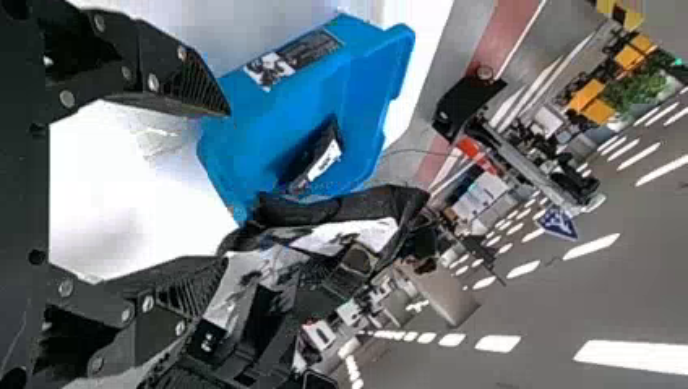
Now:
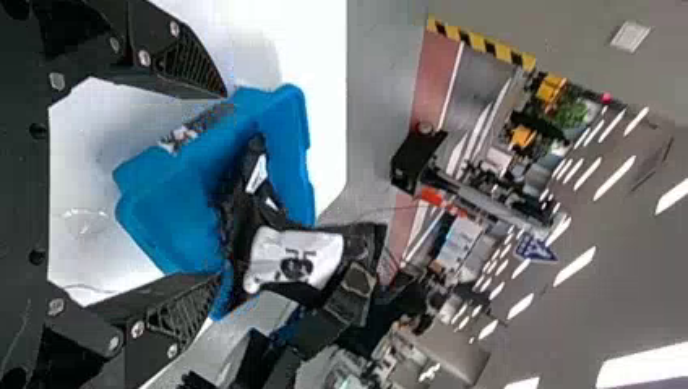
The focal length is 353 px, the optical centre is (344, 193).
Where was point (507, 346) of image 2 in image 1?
[498, 302]
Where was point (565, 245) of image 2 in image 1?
[586, 223]
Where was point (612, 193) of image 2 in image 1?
[659, 183]
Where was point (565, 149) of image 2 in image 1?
[622, 125]
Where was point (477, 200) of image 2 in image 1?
[516, 161]
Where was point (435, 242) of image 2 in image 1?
[456, 190]
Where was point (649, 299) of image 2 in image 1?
[658, 296]
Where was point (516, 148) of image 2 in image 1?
[571, 113]
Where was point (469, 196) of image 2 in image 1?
[508, 156]
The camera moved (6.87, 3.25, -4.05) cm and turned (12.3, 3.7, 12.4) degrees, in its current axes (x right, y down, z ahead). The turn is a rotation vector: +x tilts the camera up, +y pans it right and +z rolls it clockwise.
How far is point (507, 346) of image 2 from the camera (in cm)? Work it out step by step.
Same point in image 1: (498, 302)
Lens distortion: small
Without the rotation = (498, 302) rotated by (-12.3, -3.7, -12.4) degrees = (512, 350)
Parallax in x = 512 - 507 = 5 px, too small to triangulate
Estimated depth ≈ 568.3 cm
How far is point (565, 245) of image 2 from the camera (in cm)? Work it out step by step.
Same point in image 1: (586, 223)
Lens distortion: small
Without the rotation = (586, 223) rotated by (-12.3, -3.7, -12.4) degrees = (568, 248)
Parallax in x = 568 - 565 = 3 px, too small to triangulate
Estimated depth ≈ 615.1 cm
